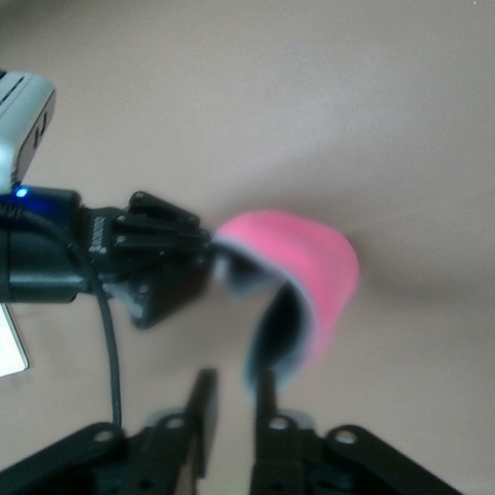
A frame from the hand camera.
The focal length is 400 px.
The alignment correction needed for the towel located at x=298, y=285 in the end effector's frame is 39 millimeters right and 15 millimeters up.
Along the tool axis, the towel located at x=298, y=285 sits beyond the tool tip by 150 millimeters.
